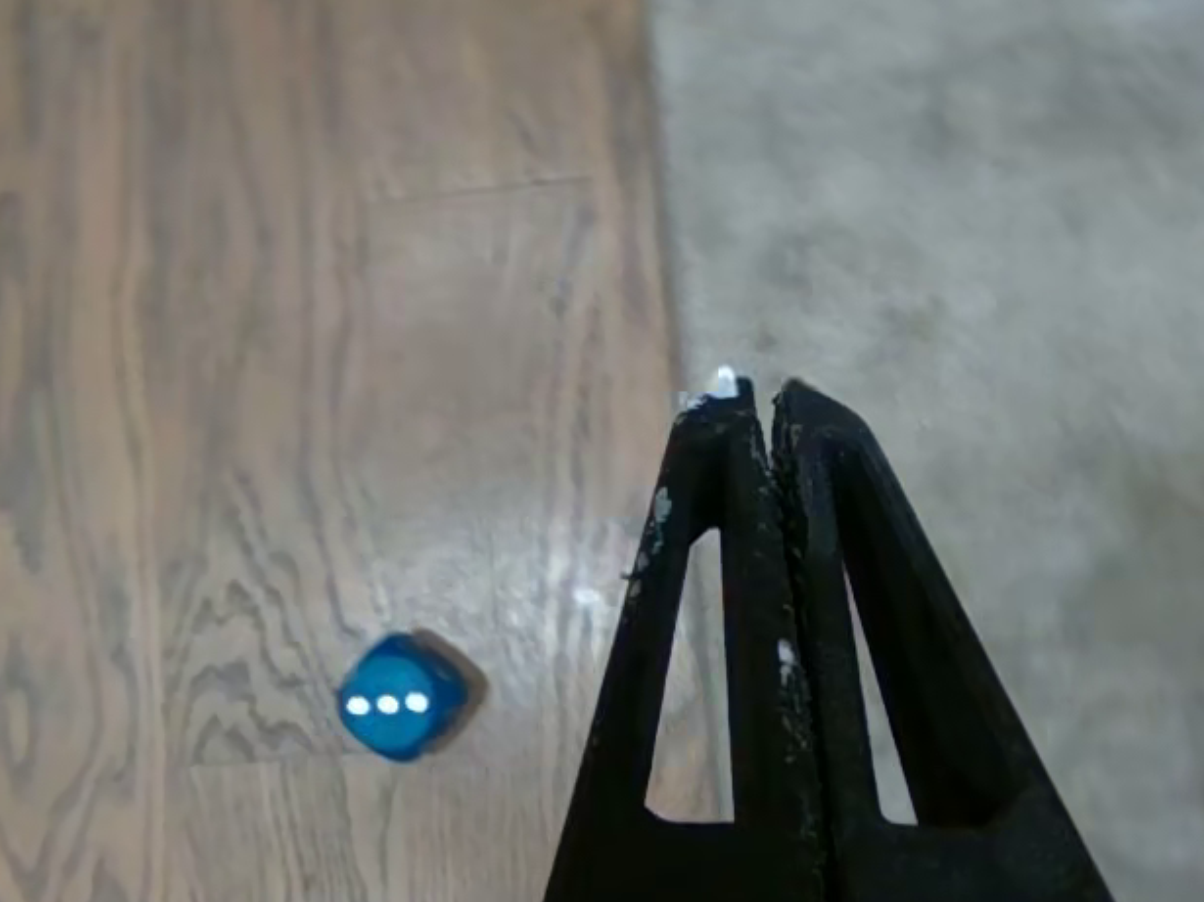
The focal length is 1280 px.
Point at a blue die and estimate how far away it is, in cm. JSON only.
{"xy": [398, 701], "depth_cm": 61.4}
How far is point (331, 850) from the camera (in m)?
0.668
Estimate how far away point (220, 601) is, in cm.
68.5
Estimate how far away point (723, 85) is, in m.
0.670
